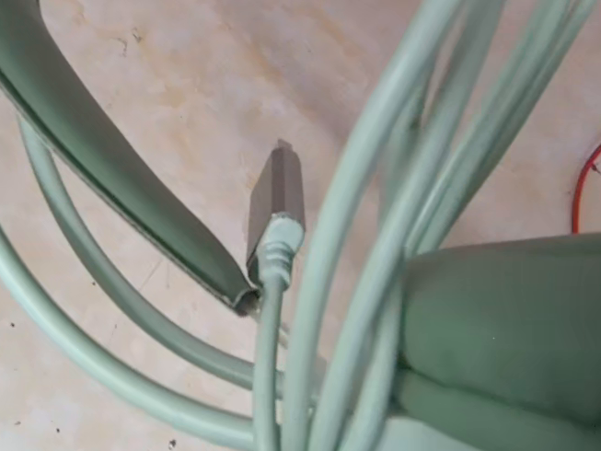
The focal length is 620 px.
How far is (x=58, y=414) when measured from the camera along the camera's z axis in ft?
1.05

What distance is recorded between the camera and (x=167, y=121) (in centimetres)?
37.4

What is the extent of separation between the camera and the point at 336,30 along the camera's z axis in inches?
16.07

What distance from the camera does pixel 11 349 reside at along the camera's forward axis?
12.82 inches

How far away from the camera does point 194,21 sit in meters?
0.40
